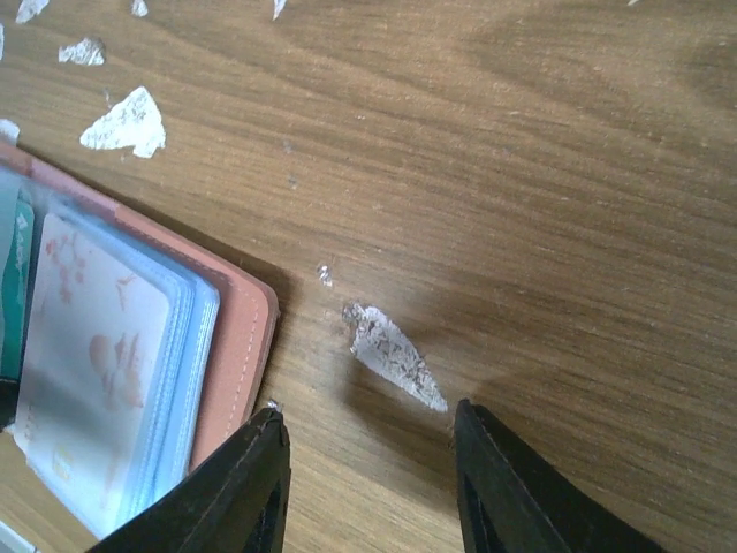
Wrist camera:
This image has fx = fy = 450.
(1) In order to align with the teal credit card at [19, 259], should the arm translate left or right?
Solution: Going by the photo, left.
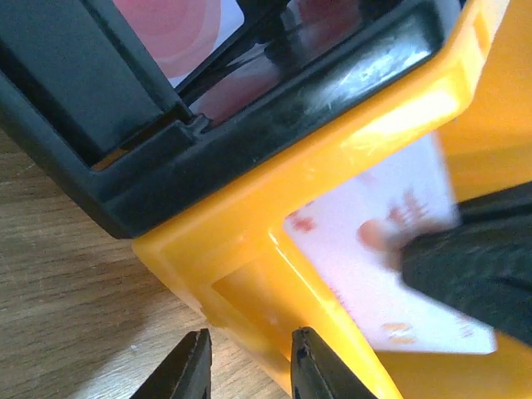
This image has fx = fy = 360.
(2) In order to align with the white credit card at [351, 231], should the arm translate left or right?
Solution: Going by the photo, right.
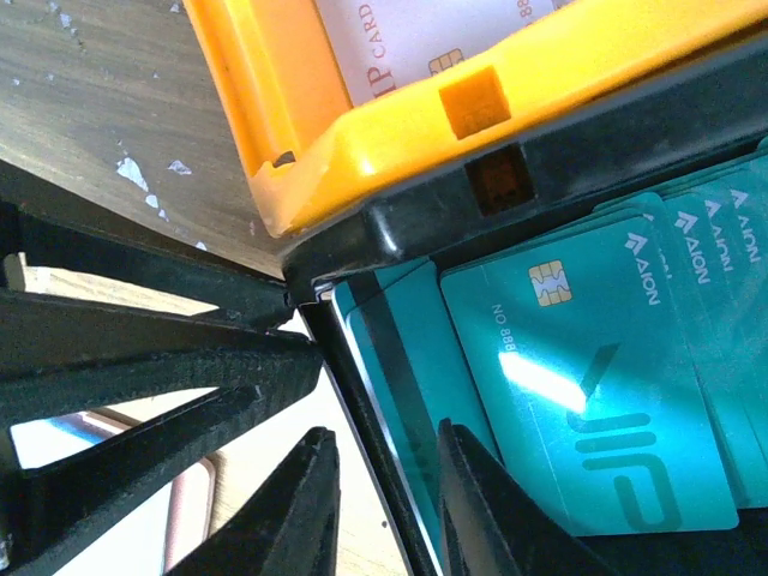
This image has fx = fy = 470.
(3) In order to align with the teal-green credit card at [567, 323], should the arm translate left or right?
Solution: Going by the photo, right.
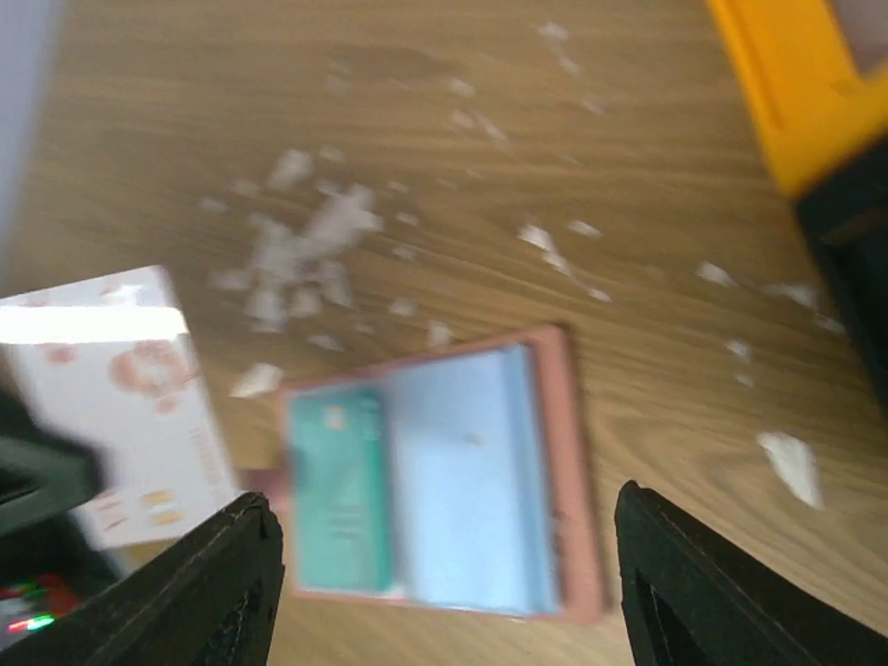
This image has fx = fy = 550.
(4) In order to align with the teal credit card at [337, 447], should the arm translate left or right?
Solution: Going by the photo, left.
